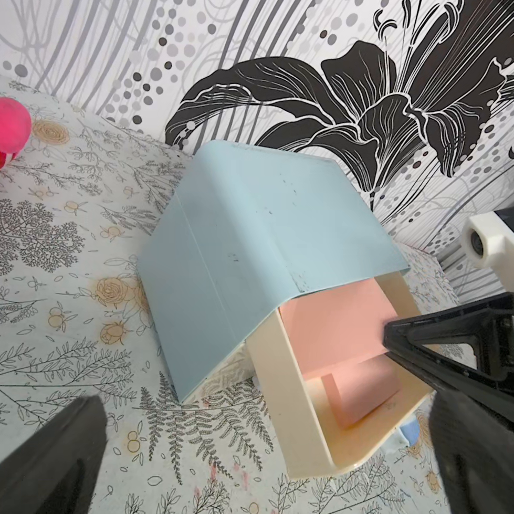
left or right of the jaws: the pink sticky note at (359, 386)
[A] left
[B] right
[B] right

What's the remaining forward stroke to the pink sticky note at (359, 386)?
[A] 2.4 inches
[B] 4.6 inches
[B] 4.6 inches

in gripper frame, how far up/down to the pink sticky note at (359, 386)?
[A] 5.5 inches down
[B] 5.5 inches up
[A] 5.5 inches down

